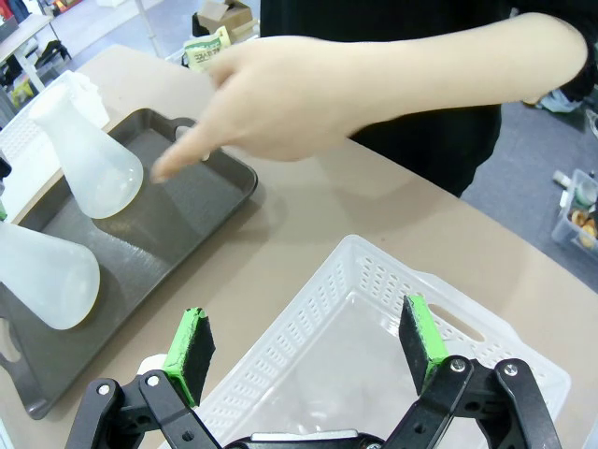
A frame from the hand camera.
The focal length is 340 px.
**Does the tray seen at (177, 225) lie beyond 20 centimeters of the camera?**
Yep.

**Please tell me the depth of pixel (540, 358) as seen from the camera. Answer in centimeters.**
19.7 centimeters.

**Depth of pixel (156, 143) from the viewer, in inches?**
18.8 inches.

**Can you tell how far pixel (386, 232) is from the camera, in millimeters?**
358 millimeters.

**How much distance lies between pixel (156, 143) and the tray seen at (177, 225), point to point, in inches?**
6.7 inches.

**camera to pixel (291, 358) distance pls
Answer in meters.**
0.292 meters.

